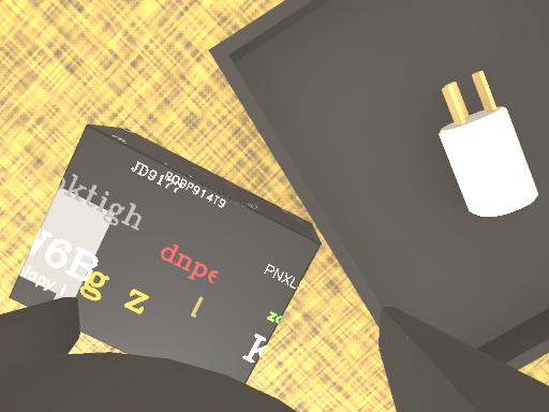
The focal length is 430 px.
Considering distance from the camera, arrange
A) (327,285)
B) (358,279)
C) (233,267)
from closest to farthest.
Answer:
(233,267) < (358,279) < (327,285)

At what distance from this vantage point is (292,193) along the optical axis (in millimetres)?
194

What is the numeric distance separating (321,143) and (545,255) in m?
0.114

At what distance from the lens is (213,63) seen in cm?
18.6

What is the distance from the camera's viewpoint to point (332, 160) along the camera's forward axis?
189mm

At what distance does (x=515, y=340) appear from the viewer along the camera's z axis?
0.630 ft

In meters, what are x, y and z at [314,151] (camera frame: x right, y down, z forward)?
(0.018, -0.024, 0.188)

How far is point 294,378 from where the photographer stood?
206 mm

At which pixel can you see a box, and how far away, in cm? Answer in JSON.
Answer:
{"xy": [166, 255], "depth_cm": 15.4}

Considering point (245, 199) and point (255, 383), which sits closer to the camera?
point (245, 199)

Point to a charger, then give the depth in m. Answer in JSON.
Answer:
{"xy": [486, 155], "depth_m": 0.162}

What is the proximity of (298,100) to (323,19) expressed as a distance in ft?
0.113

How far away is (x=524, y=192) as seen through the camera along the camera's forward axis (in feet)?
0.538

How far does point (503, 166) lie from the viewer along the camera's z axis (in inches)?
6.38

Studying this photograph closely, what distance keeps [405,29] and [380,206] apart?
0.076 meters

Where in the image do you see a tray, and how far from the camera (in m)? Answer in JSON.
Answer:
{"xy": [394, 158], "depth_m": 0.189}

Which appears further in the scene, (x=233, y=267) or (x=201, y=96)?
(x=201, y=96)

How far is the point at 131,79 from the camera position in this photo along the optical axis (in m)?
0.187

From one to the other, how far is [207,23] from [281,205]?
8.5 cm

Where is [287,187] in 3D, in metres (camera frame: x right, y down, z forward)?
(0.006, -0.008, 0.194)
